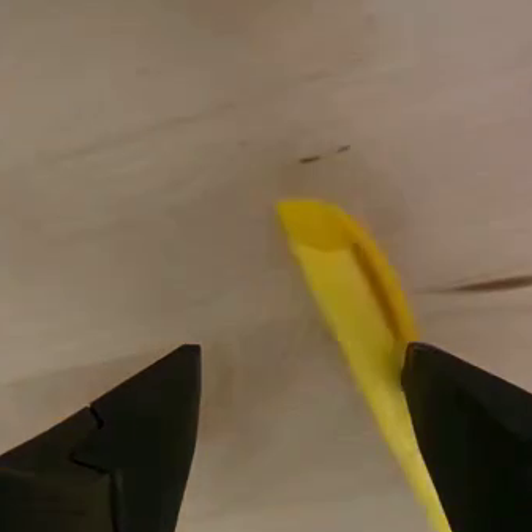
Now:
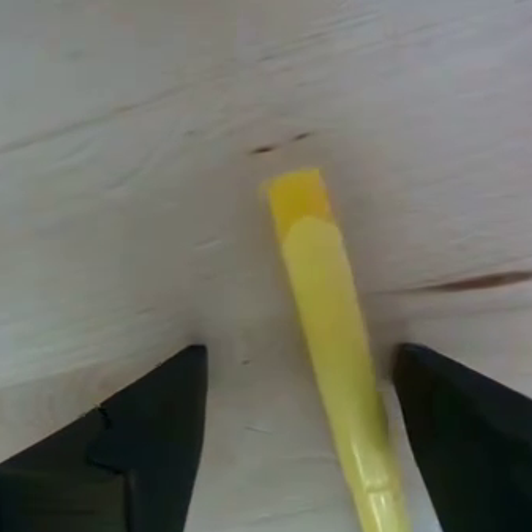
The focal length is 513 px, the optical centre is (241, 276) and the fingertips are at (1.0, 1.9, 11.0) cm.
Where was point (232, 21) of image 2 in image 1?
[280, 46]
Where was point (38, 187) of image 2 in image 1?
[97, 190]
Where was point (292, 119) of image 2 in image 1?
[333, 133]
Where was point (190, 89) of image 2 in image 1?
[241, 104]
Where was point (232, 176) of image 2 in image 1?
[278, 183]
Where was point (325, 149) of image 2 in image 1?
[364, 160]
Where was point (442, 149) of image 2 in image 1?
[467, 163]
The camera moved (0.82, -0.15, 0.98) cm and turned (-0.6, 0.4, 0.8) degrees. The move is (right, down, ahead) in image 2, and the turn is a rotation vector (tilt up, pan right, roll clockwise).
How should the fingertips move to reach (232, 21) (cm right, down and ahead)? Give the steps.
Same point in image 1: (280, 46)
Lens distortion: small
Without the rotation = (280, 46) rotated by (0.6, -0.4, -0.8) degrees = (273, 39)
Parallax in x = 273 - 232 = 41 px
Pixels from centre = 273 - 241 = 32 px
Depth = (focal length * move right - pixels from centre * move ahead) / parallax = (513 * 0.82 - 32 * 0.98) / 41 = (420.66 - 31.36) / 41 = 389.3 / 41 = 9.5 cm
Right of the camera = (x - centre x) * depth / focal length = (232 - 241) * 9.5 / 513 = -0.2 cm
Down from the camera = (y - centre y) * depth / focal length = (21 - 276) * 9.5 / 513 = -4.7 cm
From the fingertips = (right, down, depth) - fingertips = (-0.2, -4.7, 9.5) - (1.0, 1.9, 11.0) = (-1.2, -6.6, -1.5) cm
Would closing now pinch that exact spot? no
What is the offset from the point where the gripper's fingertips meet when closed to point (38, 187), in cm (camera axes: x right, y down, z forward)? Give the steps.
Same point in image 1: (97, 190)
Lens distortion: small
Without the rotation = (97, 190) rotated by (0.6, -0.4, -0.8) degrees = (92, 186)
Parallax in x = 92 - 38 = 54 px
Pixels from centre = 92 - 241 = -149 px
Depth = (focal length * move right - pixels from centre * move ahead) / parallax = (513 * 0.82 - (-149) * 0.98) / 54 = (420.66 - (-146.02)) / 54 = 566.68 / 54 = 10.5 cm
Right of the camera = (x - centre x) * depth / focal length = (38 - 241) * 10.5 / 513 = -4.2 cm
Down from the camera = (y - centre y) * depth / focal length = (187 - 276) * 10.5 / 513 = -1.8 cm
From the fingertips = (right, down, depth) - fingertips = (-4.2, -1.8, 10.5) - (1.0, 1.9, 11.0) = (-5.2, -3.7, -0.5) cm
Would closing now pinch that exact spot? no
